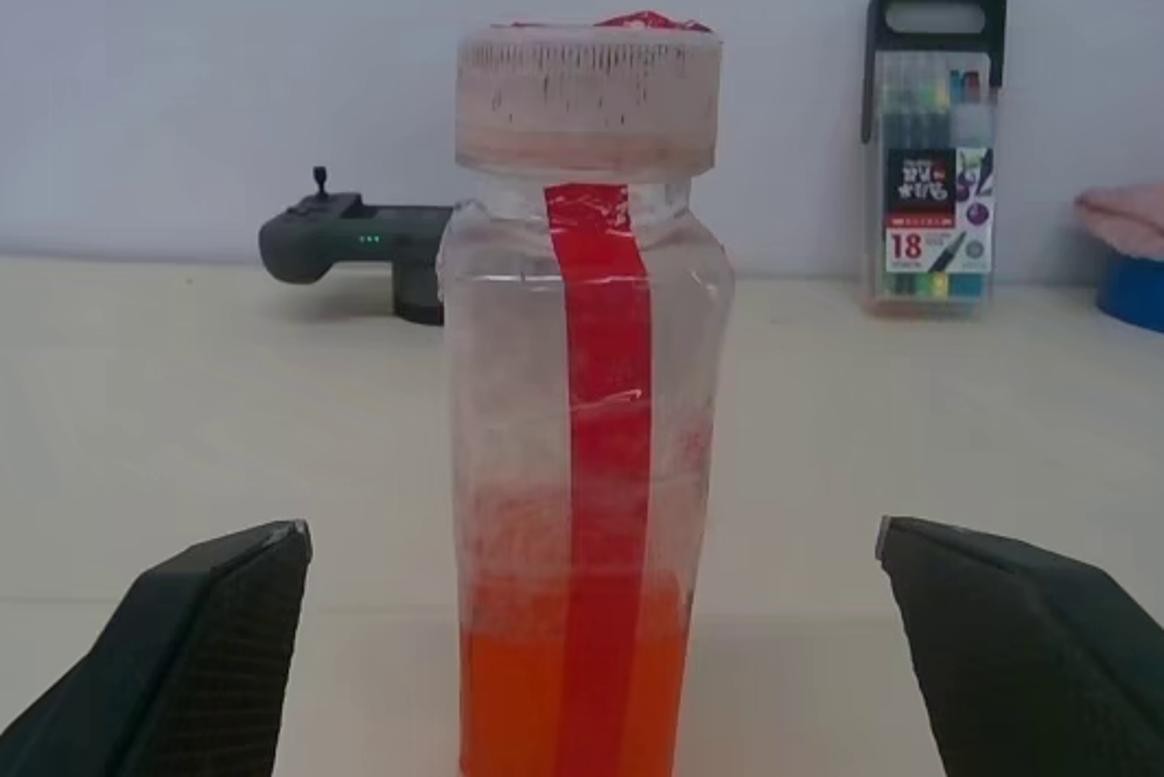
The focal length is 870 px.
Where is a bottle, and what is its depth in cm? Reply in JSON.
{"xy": [585, 283], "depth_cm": 12.3}
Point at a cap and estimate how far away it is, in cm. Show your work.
Pixel: (615, 101)
Endpoints: (458, 97), (716, 97)
Size in pixels = 716 - 458 = 258 px
Actual size ≈ 3.8 cm
Distance from the camera = focal length × actual size / size in pixels = 870 × 3.8 / 258 = 12.8 cm
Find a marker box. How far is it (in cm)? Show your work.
Pixel: (935, 36)
Endpoints: (862, 144), (993, 150)
Size in pixels = √((993 - 862)² + (150 - 144)²) = 131 px
Actual size ≈ 7.6 cm
Distance from the camera = focal length × actual size / size in pixels = 870 × 7.6 / 131 = 50.5 cm
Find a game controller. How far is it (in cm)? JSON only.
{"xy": [322, 233], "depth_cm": 46.8}
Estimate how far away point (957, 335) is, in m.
0.509
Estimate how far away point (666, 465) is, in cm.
13.5
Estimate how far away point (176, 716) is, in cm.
6.6
